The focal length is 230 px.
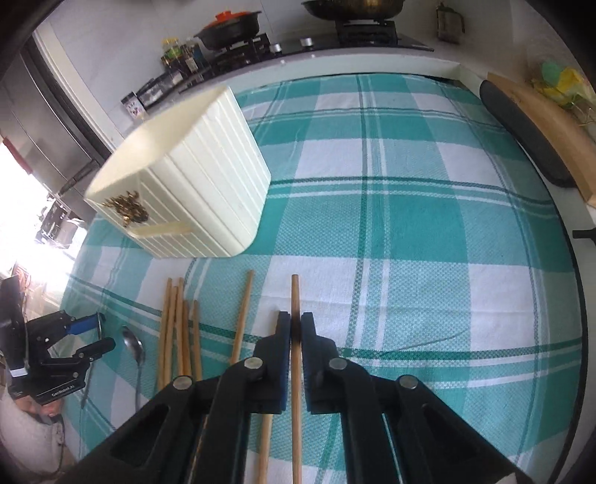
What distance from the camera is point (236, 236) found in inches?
7.80

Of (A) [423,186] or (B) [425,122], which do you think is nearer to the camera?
(A) [423,186]

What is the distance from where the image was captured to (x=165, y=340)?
0.189 meters

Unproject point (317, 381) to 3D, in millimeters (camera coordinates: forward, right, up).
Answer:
(66, 8, -40)

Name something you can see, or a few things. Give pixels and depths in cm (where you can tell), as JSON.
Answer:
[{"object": "wooden board", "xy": [540, 123]}, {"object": "teal-and-white checked cloth", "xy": [409, 223], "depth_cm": 18.4}, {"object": "holder", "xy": [186, 186], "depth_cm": 13.6}]

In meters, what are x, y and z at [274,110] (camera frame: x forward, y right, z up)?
(0.355, -0.036, 0.269)

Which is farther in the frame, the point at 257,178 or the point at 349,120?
the point at 349,120

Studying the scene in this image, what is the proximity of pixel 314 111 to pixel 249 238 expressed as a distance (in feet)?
0.836

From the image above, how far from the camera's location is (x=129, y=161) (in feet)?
0.662

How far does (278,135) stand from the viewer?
30.3cm

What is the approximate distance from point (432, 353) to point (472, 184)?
0.603 feet

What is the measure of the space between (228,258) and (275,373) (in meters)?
0.164

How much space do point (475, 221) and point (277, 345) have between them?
0.679 ft

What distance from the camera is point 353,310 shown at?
6.48 inches

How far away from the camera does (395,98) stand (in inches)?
11.56

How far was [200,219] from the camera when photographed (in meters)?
0.164

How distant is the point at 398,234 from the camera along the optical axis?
0.183m

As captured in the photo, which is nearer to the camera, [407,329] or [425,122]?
[407,329]
